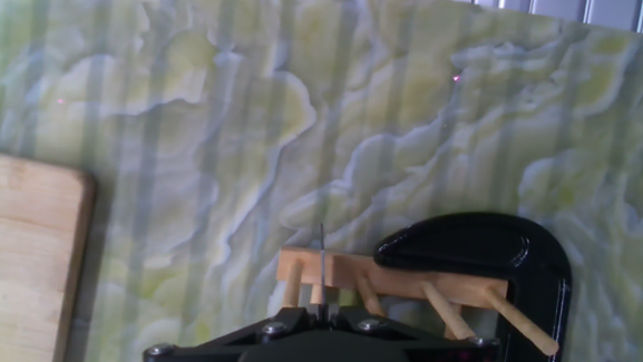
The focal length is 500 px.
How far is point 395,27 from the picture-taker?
0.34 meters

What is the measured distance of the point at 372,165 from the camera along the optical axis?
1.136 ft

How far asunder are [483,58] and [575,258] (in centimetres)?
15.6

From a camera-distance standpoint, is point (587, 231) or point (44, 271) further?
point (587, 231)

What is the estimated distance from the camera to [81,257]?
1.135 ft

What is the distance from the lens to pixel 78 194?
328mm

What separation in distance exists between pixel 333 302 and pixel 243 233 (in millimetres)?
79

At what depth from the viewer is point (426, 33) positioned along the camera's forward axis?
339 millimetres

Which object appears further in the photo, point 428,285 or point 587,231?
point 587,231

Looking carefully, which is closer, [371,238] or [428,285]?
[428,285]

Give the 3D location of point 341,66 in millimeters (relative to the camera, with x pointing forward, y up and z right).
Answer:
(340, 78, 14)

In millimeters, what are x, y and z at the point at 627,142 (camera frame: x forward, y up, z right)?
(348, 27, 214)

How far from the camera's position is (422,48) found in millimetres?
340

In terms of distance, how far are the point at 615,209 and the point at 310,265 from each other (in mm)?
219

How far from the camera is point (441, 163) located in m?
0.35

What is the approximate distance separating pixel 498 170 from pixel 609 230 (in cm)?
9.0

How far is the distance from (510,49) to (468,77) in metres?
0.03

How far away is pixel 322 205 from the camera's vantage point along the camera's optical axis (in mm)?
348

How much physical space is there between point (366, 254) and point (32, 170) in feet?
0.73

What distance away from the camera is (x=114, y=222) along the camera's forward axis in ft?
1.14

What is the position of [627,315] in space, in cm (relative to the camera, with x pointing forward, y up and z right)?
(36.0, -9.7, 22.0)
